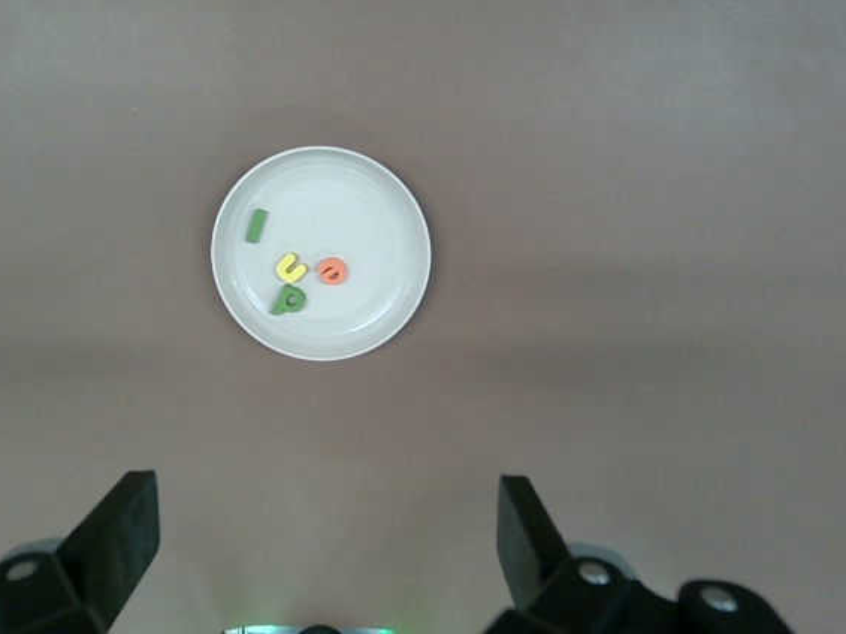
how far left-right is the beige plate at pixel <369, 208> relative to the hand 1.3 centimetres right
Along the gripper's pointing direction, would the beige plate at pixel <369, 208> lie beyond a 67 centimetres advance? Nope
camera view, up or down, to get the fingers pointed at the beige plate at pixel <369, 208> Up
